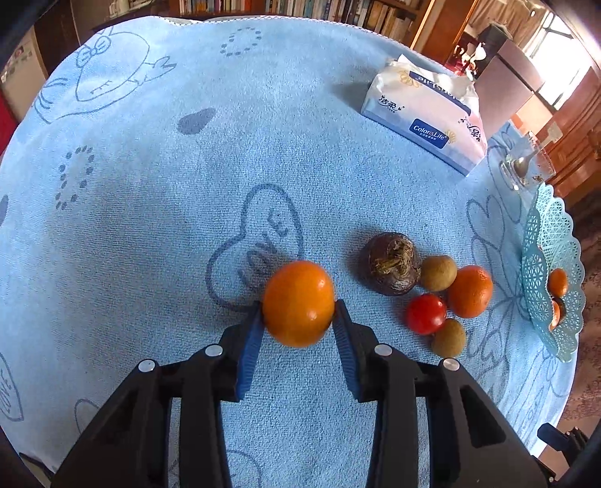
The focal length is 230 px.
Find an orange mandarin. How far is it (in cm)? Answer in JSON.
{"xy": [299, 303], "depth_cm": 10.3}
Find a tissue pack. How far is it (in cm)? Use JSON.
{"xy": [425, 116], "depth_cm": 15.4}
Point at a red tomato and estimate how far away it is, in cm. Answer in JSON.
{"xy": [425, 314], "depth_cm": 12.0}
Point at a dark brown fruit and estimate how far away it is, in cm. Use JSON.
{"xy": [391, 263], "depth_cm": 12.2}
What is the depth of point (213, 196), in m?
0.14
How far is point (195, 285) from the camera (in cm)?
12.4
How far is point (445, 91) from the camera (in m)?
0.15
